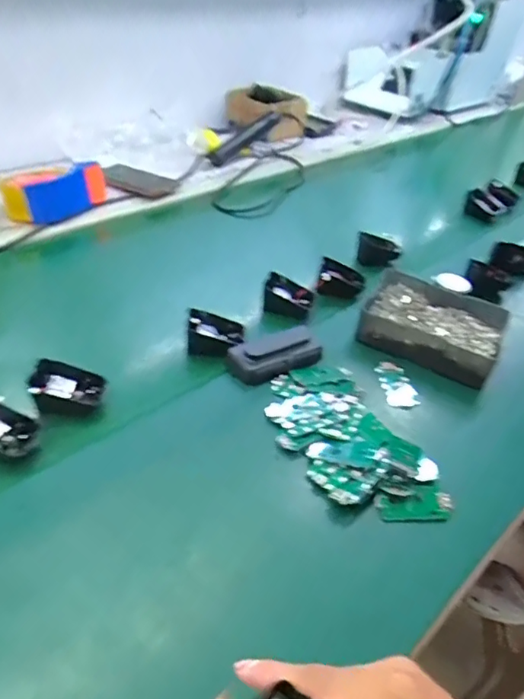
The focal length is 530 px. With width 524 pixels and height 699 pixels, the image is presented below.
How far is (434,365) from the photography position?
2.002 feet

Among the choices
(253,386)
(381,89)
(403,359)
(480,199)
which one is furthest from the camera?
(381,89)

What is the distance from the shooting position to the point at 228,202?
0.971 metres

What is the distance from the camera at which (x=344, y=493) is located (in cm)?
45.2

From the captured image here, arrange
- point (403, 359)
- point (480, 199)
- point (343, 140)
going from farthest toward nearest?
point (343, 140) > point (480, 199) > point (403, 359)

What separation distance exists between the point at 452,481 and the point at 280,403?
0.749ft

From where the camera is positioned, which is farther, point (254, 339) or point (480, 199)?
point (480, 199)

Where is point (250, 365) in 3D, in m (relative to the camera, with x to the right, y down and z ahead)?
(-0.012, 0.016, 0.564)

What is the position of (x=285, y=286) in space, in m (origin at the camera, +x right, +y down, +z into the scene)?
(0.031, -0.081, 0.690)

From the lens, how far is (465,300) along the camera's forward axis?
2.211ft

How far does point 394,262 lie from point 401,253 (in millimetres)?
16

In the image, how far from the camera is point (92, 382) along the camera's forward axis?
1.735ft

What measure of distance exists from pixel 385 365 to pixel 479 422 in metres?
0.123

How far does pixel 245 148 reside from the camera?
3.753 ft

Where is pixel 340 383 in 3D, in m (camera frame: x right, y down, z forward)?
(0.084, 0.036, 0.572)

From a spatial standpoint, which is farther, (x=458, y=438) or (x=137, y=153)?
(x=137, y=153)

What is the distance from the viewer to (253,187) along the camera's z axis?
109.1 centimetres

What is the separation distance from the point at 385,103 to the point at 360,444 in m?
1.283

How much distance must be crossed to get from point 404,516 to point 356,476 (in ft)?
0.168

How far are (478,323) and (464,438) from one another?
0.151 m

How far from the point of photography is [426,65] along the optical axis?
1.570 metres

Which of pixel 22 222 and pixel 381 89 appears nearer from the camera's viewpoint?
pixel 22 222

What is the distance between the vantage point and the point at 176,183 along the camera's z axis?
0.977m
